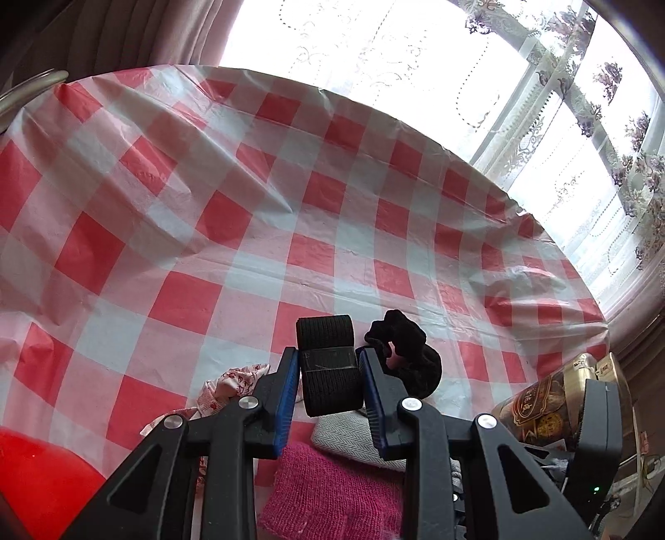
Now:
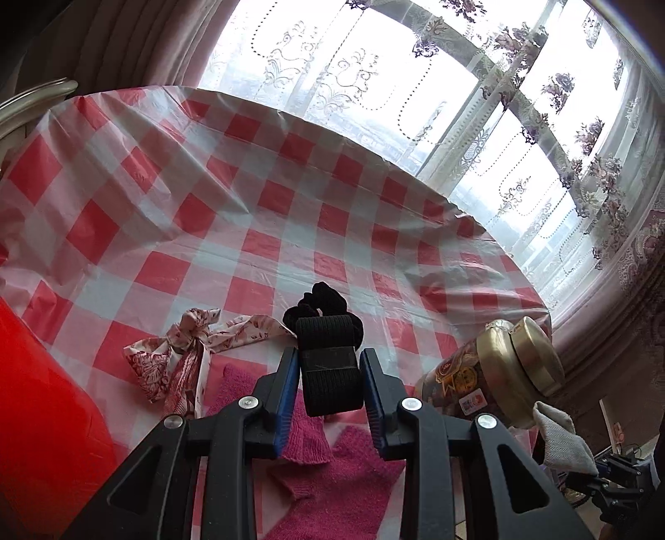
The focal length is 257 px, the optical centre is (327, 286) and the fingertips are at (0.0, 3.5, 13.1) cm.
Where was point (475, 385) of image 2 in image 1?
[559, 435]
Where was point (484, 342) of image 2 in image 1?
[571, 382]
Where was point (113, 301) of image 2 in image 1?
[123, 346]
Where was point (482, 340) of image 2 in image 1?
[569, 379]
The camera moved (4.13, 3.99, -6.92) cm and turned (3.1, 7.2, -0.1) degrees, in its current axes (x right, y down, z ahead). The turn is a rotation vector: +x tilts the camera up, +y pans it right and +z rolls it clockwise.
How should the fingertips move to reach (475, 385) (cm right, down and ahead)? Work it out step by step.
In image 1: (559, 435)
Lens distortion: too large to triangulate
Depth: about 21.1 cm
Right of the camera: about 14.7 cm
Down from the camera: about 9.9 cm
Offset = (right, down, depth) - fingertips = (14.7, 9.9, 21.1) - (0.0, 3.5, 13.1) = (14.7, 6.4, 8.0) cm
Would the fingertips close on that exact spot? no
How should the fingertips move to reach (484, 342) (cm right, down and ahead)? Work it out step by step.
In image 1: (571, 382)
Lens distortion: too large to triangulate
Depth: about 22.7 cm
Right of the camera: about 16.3 cm
Down from the camera: about 5.9 cm
Offset = (right, down, depth) - fingertips = (16.3, 5.9, 22.7) - (0.0, 3.5, 13.1) = (16.3, 2.4, 9.6) cm
Would the fingertips close on that exact spot? no
